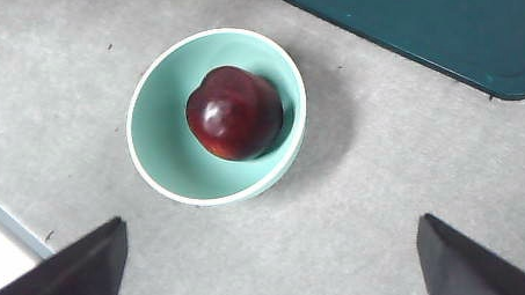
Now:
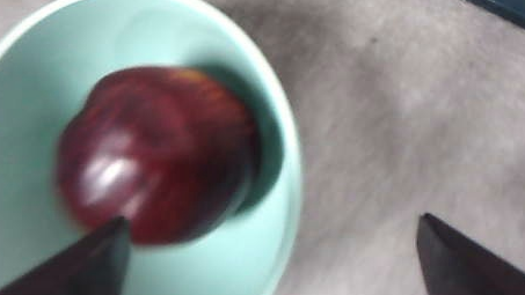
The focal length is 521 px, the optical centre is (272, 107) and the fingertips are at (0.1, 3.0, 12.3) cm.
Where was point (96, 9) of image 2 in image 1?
[204, 43]
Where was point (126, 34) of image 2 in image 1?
[217, 57]
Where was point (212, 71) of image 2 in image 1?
[259, 77]
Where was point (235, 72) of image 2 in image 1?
[271, 78]
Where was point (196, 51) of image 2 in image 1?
[251, 66]
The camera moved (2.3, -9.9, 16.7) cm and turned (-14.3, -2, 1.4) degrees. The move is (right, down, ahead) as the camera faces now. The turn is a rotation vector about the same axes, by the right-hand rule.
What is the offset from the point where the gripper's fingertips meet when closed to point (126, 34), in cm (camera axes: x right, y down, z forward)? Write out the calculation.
Same point in image 1: (217, 57)
Lens distortion: small
Without the rotation = (217, 57) rotated by (14.3, 2, -1.4) degrees = (230, -79)
Parallax in y = -79 - 34 = -113 px
Pixels from centre = -79 - 107 = -186 px
Depth = (focal length · move down - pixels from centre · move ahead) / parallax = (521 · (-9.9) - (-186) · 16.7) / (-113) = (-5157.9 - (-3106.2)) / (-113) = -2051.7 / (-113) = 18.2 cm
Right of the camera = (x - centre x) · depth / focal length = (126 - 272) · 18.2 / 521 = -5.1 cm
Down from the camera = (y - centre y) · depth / focal length = (34 - 107) · 18.2 / 521 = -2.6 cm
From the fingertips = (right, down, depth) - fingertips = (-5.1, -2.6, 18.2) - (0.1, 3.0, 12.3) = (-5.2, -5.6, 5.9) cm
Between the fingers? no
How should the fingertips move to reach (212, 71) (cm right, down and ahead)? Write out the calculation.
Same point in image 1: (259, 77)
Lens distortion: small
Without the rotation = (259, 77) rotated by (14.3, 2, -1.4) degrees = (275, -58)
Parallax in y = -58 - 71 = -129 px
Pixels from centre = -58 - 107 = -165 px
Depth = (focal length · move down - pixels from centre · move ahead) / parallax = (521 · (-9.9) - (-165) · 16.7) / (-129) = (-5157.9 - (-2755.5)) / (-129) = -2402.4 / (-129) = 18.6 cm
Right of the camera = (x - centre x) · depth / focal length = (212 - 272) · 18.6 / 521 = -2.1 cm
Down from the camera = (y - centre y) · depth / focal length = (71 - 107) · 18.6 / 521 = -1.3 cm
From the fingertips = (right, down, depth) - fingertips = (-2.1, -1.3, 18.6) - (0.1, 3.0, 12.3) = (-2.2, -4.3, 6.3) cm
Between the fingers? no
